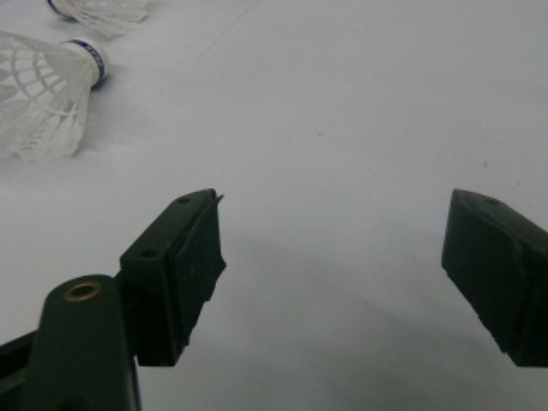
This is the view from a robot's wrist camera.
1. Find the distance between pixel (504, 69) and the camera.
18.7 centimeters
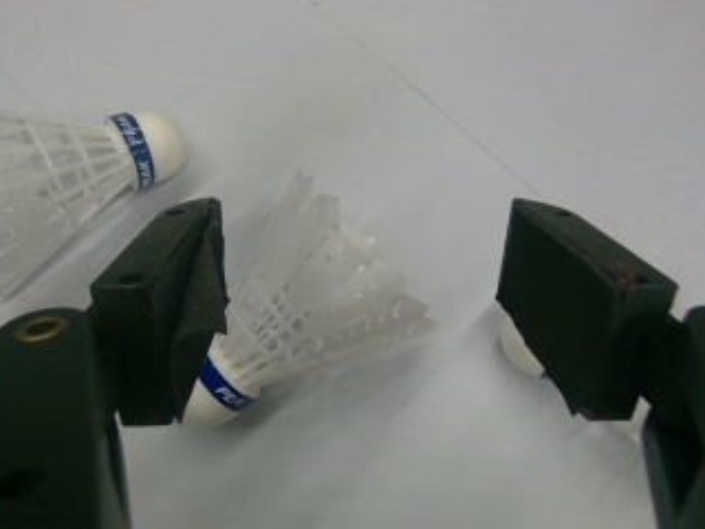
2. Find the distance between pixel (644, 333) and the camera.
7.9 centimeters
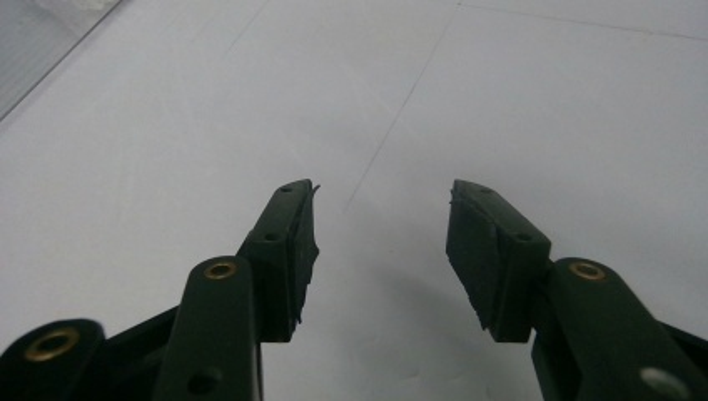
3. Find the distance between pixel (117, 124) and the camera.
21.1 centimeters
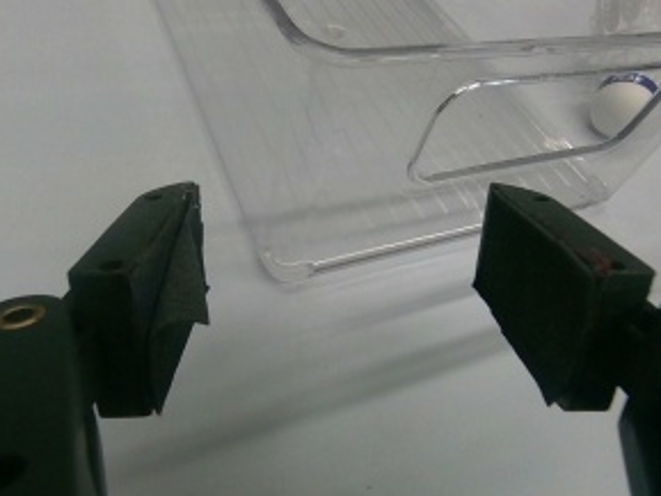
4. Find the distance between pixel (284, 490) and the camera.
11.9 centimeters
